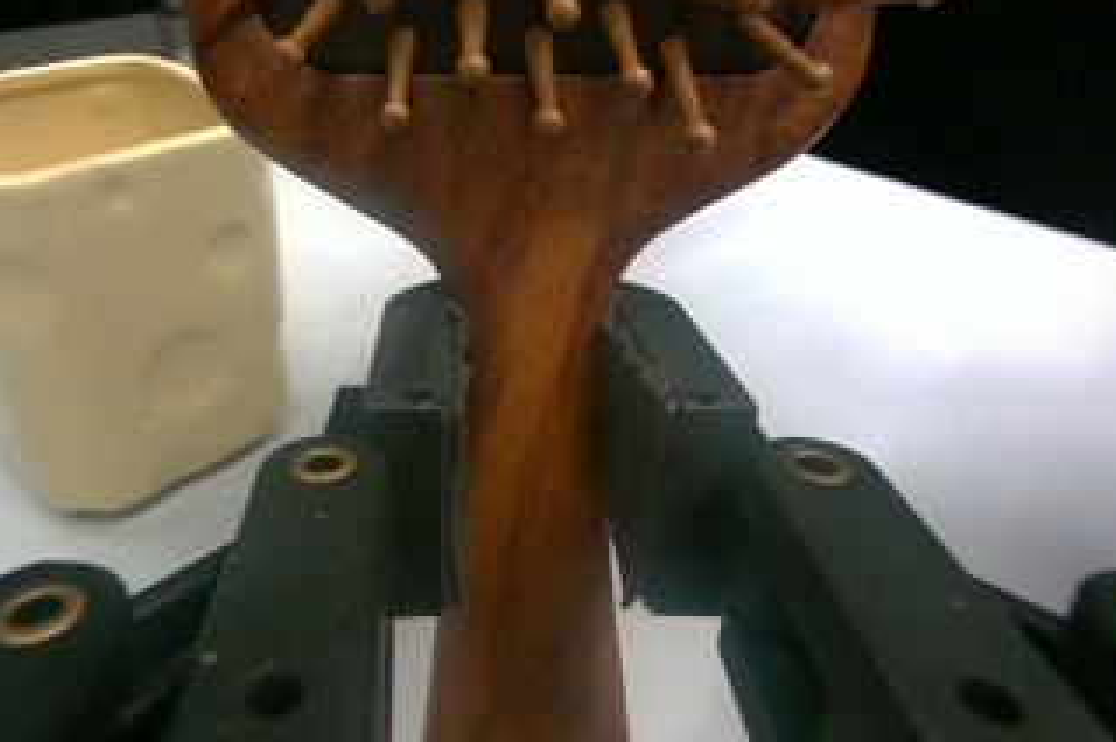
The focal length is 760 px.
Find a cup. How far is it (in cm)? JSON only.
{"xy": [82, 187], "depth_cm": 17.0}
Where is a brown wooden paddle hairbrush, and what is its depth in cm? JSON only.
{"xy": [435, 40], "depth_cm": 8.0}
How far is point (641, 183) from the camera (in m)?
0.08
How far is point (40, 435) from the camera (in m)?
0.20
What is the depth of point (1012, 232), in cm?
42.3
